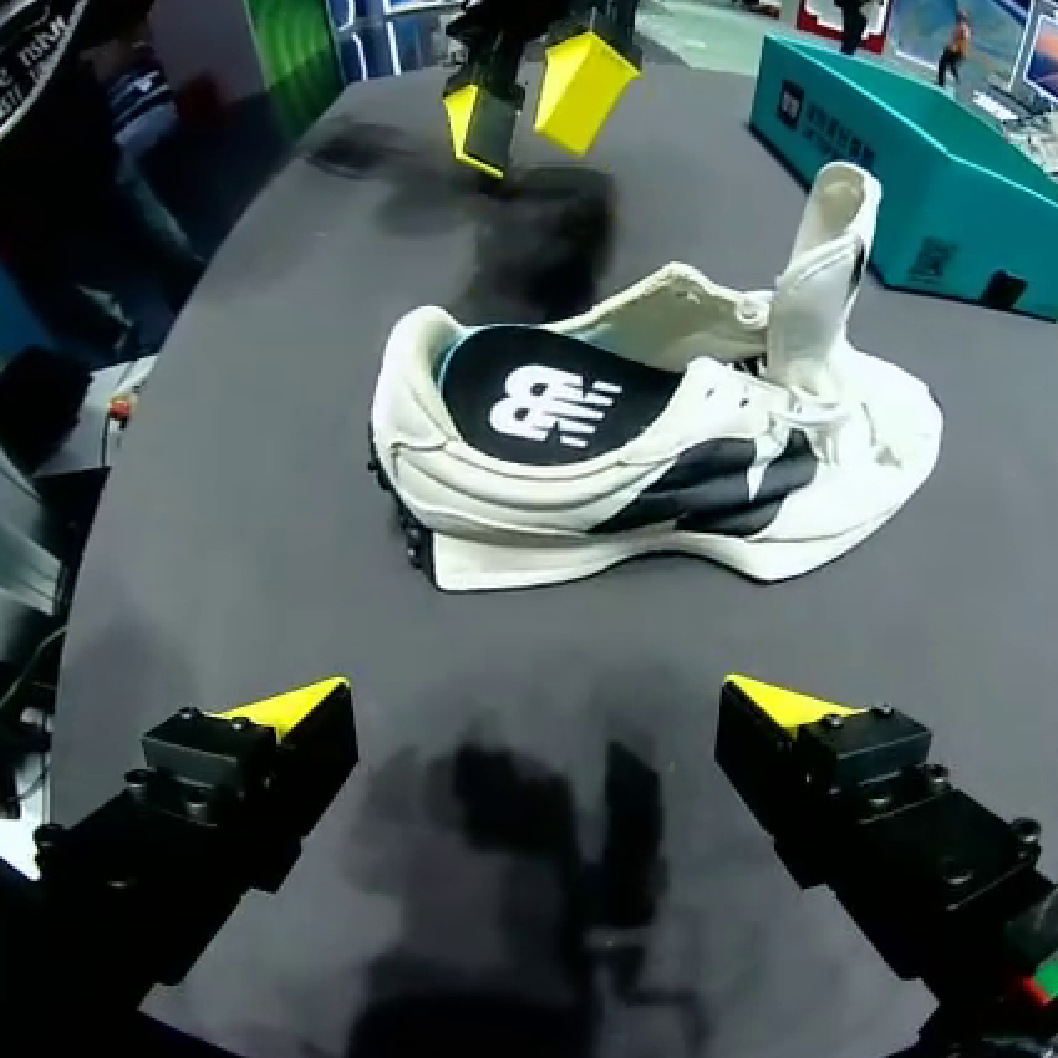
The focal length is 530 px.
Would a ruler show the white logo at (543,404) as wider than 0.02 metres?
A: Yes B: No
A
